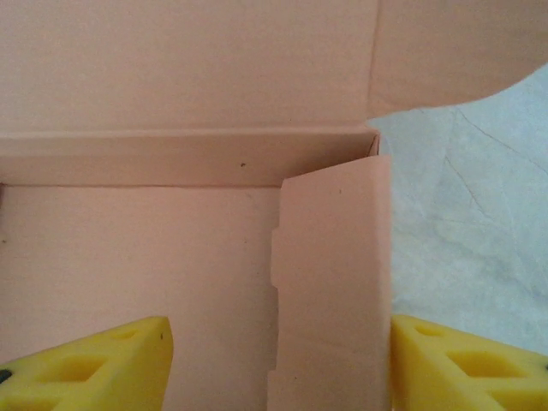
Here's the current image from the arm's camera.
Q1. Should the TCP slide left or right to align with the paper box @ (158,120)? Use a full sentence.
A1. To bring the tool in line with the paper box @ (158,120), nudge it left.

Q2. Tell me whether the paper box @ (158,120) is above or below the gripper axis in the wrist view, and how far. I need it in centimetres. Use a full sentence.
A2. According to the wrist camera, the paper box @ (158,120) sits relative to the claw's center line at 5.3cm up.

Q3. How far ahead of the fingertips, along the gripper's axis, is the paper box @ (158,120) in centimetres? Use a full sentence.
A3. Moving straight along its axis, the tool tip reaches the level of the paper box @ (158,120) after 2.7cm.

